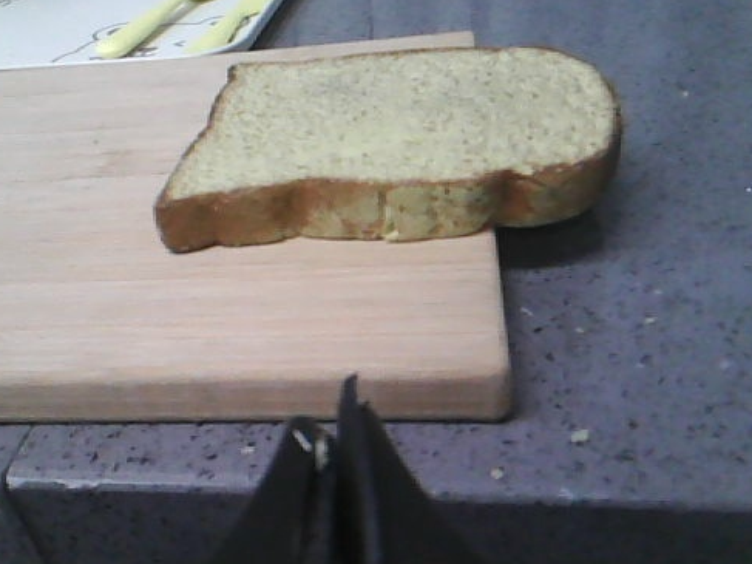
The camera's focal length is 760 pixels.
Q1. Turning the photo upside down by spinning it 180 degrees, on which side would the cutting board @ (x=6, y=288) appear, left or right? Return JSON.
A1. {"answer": "right"}

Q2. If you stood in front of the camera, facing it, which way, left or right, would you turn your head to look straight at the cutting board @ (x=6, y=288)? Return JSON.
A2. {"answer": "right"}

